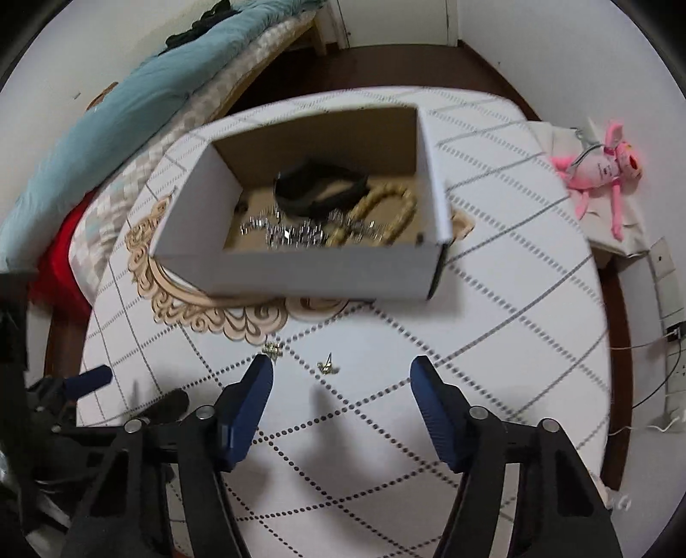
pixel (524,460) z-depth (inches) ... 2.3
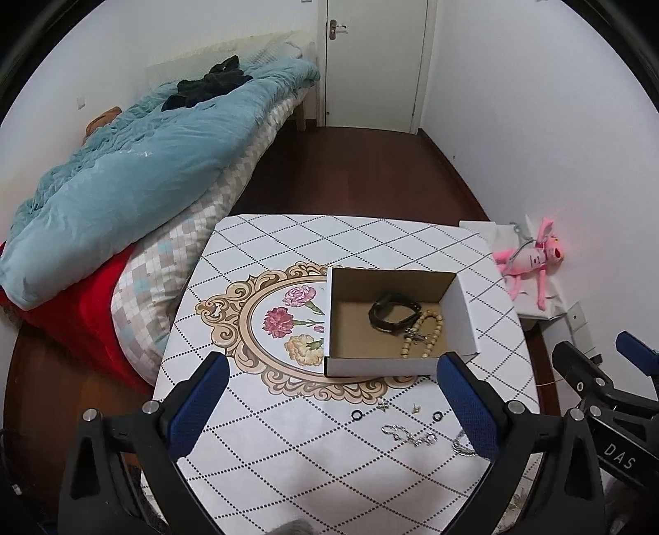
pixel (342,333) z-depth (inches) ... 13.1
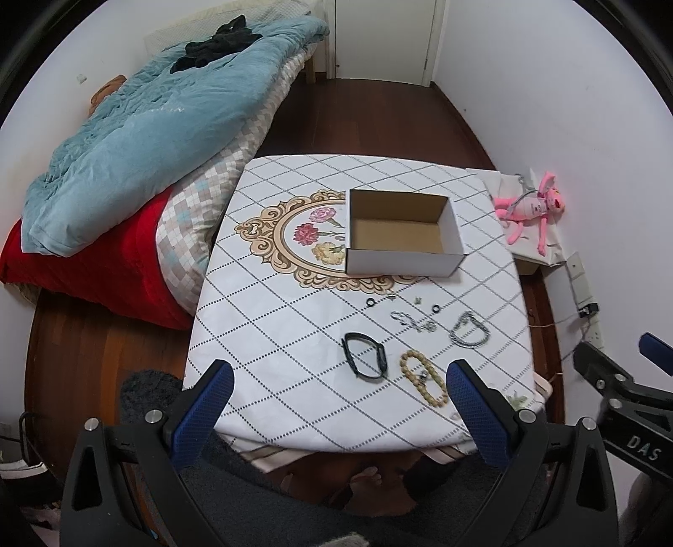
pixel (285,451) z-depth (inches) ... 11.9
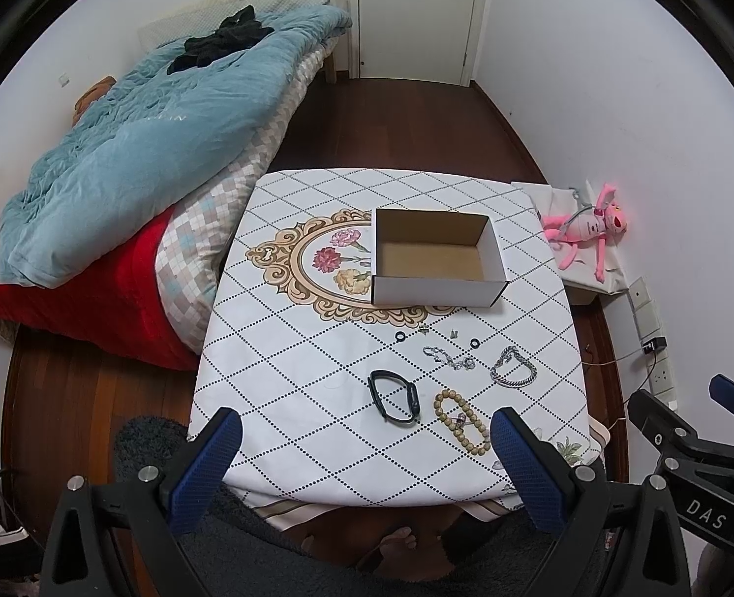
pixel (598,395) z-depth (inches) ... 29.5
